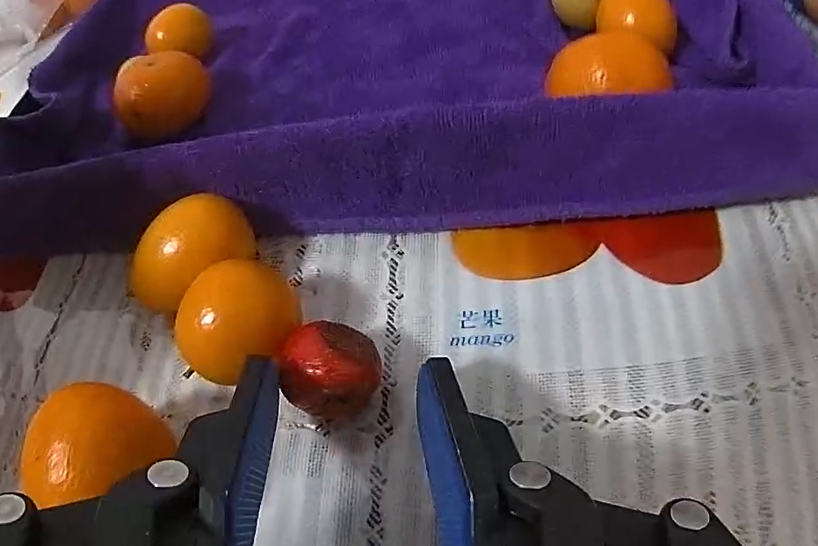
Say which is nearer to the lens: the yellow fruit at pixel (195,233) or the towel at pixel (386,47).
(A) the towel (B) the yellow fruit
B
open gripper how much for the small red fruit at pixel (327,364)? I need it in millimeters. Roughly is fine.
24 millimetres
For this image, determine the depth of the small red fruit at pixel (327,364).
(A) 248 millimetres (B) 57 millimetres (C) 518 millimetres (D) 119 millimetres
D
